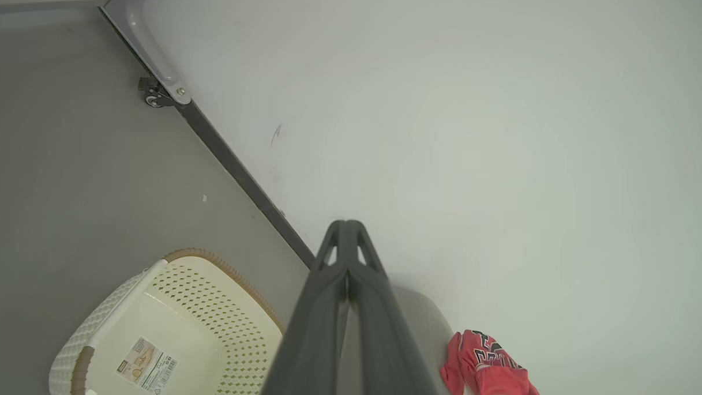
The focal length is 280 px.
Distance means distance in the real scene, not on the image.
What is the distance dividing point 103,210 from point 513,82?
68.7 cm

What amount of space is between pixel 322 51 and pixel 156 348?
546 mm

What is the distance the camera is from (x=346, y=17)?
0.445 metres

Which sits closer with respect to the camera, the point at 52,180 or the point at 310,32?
the point at 52,180

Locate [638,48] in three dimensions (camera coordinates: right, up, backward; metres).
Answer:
(0.451, 0.234, -0.406)

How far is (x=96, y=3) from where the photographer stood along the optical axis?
0.412m

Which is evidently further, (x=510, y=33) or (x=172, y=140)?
(x=172, y=140)

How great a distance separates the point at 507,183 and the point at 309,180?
1.413ft

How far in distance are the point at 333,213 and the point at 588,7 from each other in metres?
0.600

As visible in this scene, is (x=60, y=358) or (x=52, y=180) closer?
(x=60, y=358)

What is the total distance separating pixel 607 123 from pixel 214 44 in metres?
0.725

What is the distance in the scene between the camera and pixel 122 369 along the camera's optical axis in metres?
0.376

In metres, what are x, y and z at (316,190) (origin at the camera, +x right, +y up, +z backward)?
(-0.080, 0.018, -0.670)

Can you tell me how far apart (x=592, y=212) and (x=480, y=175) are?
0.271 metres

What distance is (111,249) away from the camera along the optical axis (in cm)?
40.9

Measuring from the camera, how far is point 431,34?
1.458 feet

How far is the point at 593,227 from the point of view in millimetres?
625

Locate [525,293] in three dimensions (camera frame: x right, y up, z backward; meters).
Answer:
(0.492, -0.269, -0.789)

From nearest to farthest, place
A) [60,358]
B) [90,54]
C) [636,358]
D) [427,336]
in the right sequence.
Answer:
1. [60,358]
2. [90,54]
3. [427,336]
4. [636,358]

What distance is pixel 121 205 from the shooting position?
437 millimetres

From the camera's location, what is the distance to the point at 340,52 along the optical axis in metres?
0.479

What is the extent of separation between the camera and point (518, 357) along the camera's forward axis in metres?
0.990

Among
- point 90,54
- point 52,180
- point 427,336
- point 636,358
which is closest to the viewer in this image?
point 52,180
